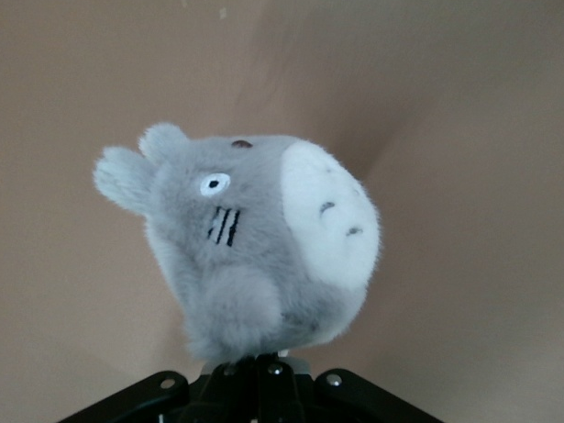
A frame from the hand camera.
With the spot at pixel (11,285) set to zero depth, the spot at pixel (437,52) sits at -5.3 inches.
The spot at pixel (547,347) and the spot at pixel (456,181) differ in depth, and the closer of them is the spot at pixel (456,181).
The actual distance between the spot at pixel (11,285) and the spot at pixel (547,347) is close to 18.7 inches.
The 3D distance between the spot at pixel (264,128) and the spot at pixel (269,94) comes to 0.9 inches.
